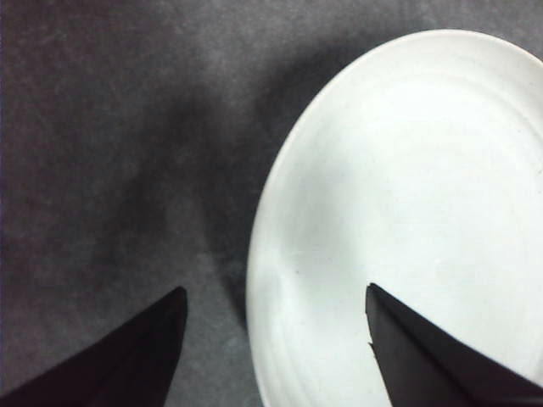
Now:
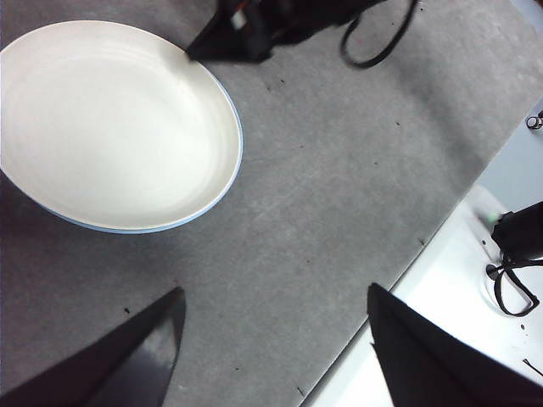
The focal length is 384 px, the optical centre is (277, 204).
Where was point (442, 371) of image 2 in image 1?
on the gripper
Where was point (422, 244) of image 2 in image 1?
out of view
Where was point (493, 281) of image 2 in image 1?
out of view
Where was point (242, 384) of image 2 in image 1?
out of view
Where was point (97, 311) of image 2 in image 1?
out of view
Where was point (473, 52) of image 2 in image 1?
out of view
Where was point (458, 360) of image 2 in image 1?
on the gripper
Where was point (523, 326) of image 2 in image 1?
out of view
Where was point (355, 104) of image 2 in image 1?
out of view
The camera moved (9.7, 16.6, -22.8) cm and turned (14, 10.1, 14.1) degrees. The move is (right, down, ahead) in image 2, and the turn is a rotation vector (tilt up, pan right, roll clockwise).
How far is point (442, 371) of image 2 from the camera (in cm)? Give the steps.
Match in image 1: it moves with the camera, so can't triangulate
Estimated depth ~ 7.6 cm
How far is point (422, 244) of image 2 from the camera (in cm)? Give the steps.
Match in image 1: out of view, so can't triangulate
Estimated depth ~ 44.6 cm
